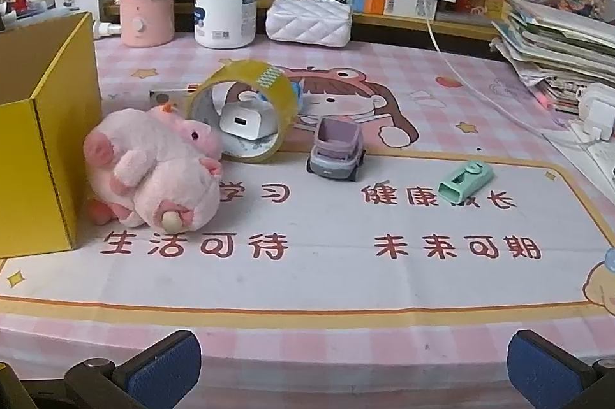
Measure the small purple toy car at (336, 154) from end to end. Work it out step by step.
Real size ≈ 5.2 cm
Endpoints: (330, 179), (346, 121)
Apparent size = sqrt((346 - 330)^2 + (179 - 121)^2) = 60 px
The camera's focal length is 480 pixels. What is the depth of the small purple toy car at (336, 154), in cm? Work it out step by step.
Depth = focal length * real size / apparent size = 480 * 5.2 / 60 = 41.6 cm
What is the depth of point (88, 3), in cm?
63.5
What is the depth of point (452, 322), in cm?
29.5
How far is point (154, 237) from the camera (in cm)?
32.1
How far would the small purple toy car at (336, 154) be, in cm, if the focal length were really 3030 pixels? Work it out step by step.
Depth = focal length * real size / apparent size = 3030 * 5.2 / 60 = 262.6 cm
